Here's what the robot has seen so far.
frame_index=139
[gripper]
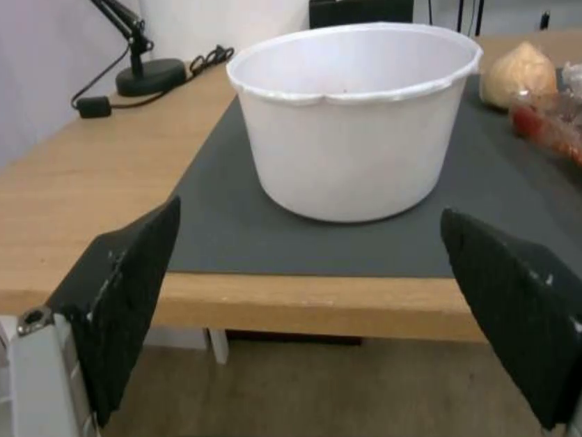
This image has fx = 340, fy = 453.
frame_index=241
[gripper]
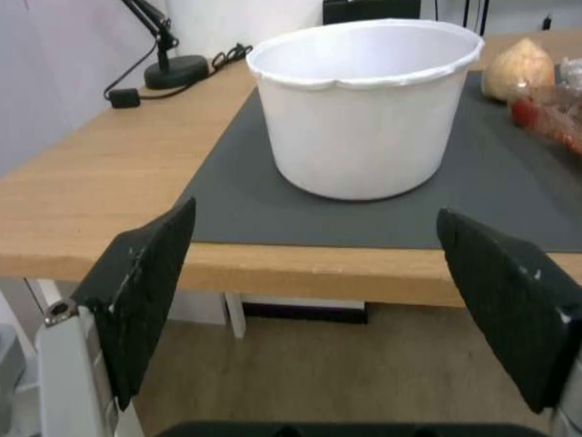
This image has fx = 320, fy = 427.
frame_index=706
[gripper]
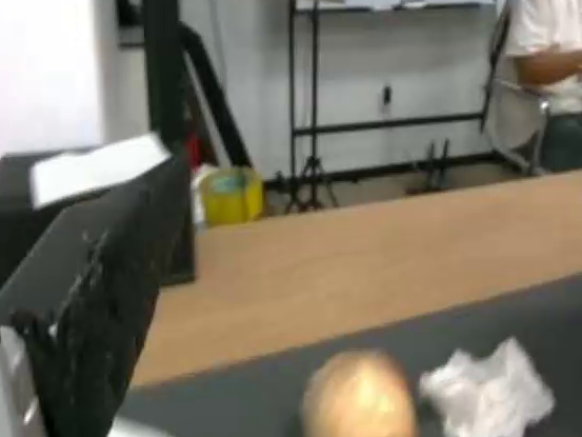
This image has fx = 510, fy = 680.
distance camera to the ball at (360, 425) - 34.0 cm.
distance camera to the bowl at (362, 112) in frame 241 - 23.9 cm.
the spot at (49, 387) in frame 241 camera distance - 6.0 cm.
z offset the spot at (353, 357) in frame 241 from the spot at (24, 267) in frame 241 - 76.8 cm.
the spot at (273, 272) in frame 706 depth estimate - 63.2 cm.
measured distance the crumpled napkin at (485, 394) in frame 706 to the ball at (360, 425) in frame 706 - 11.2 cm.
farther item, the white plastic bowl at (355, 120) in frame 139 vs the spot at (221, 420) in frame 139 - The spot at (221, 420) in frame 139.
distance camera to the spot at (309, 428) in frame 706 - 35.9 cm.
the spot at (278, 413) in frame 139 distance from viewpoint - 102.0 cm.
